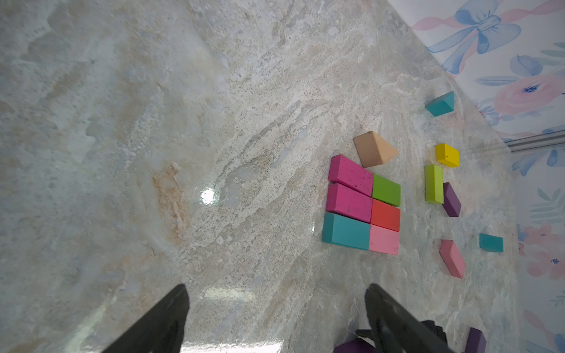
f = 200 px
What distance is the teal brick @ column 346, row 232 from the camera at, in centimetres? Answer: 21.6
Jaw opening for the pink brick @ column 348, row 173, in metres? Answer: 0.030
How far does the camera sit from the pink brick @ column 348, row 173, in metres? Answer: 0.227
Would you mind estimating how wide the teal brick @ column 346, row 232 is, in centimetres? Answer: 2.8
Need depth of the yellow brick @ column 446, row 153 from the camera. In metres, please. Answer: 0.366
